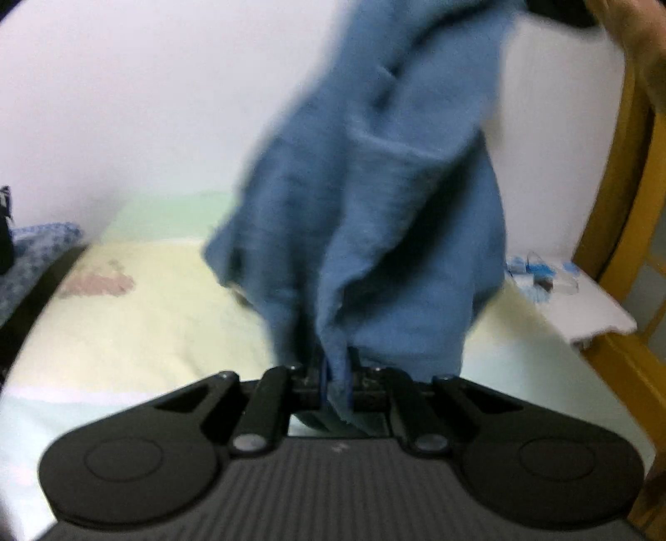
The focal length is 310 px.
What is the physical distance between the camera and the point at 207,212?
597 mm

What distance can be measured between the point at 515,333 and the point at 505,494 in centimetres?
41.0

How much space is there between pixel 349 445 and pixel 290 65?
713mm

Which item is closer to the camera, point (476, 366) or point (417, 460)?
point (417, 460)

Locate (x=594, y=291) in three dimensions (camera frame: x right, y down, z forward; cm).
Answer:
(93.5, 6.3, 85.3)

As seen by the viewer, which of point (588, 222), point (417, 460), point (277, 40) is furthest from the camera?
point (588, 222)

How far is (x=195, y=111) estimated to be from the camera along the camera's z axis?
563 millimetres

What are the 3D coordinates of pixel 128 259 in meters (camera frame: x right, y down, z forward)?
(-0.334, -0.025, 0.409)

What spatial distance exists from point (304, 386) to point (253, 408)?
1.06 inches

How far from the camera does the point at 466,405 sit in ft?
0.24

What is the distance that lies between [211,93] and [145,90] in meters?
0.16

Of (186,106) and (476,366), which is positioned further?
(186,106)

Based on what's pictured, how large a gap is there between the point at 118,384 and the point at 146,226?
381 mm

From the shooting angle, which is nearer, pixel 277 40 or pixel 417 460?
pixel 417 460

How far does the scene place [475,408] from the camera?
2.82 inches

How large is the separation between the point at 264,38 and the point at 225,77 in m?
0.12

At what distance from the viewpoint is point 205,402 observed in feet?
0.24

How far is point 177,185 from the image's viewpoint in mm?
638

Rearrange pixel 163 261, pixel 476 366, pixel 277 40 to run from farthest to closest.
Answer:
pixel 277 40, pixel 163 261, pixel 476 366

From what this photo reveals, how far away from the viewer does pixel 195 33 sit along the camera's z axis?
18.16 inches

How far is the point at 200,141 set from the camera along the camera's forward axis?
23.74 inches

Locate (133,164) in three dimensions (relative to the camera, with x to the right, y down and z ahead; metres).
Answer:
(-0.481, -0.258, 0.576)

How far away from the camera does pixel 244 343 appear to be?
0.31 m
